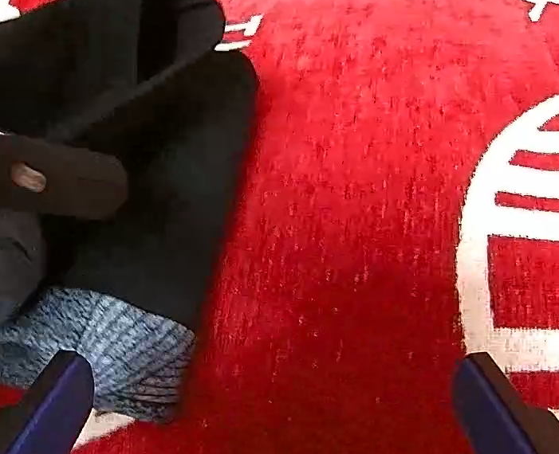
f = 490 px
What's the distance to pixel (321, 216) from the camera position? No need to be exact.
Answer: Looks like 8 inches.
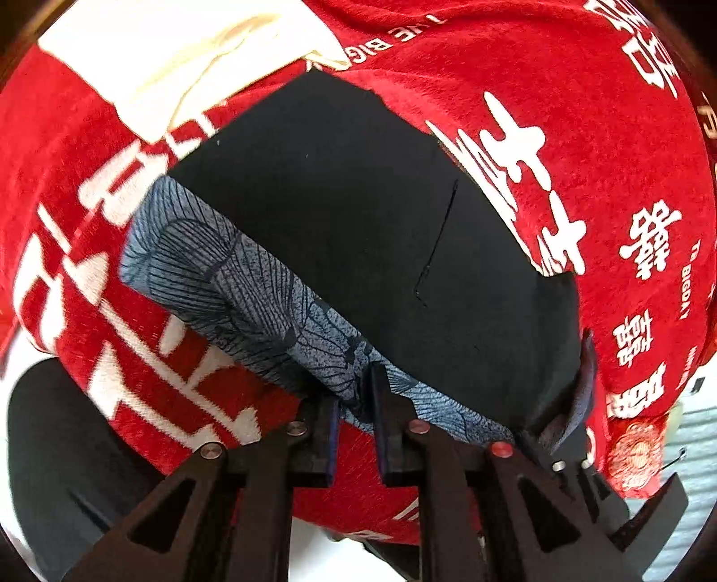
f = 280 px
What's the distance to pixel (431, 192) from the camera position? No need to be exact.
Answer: Looks like 6 inches.
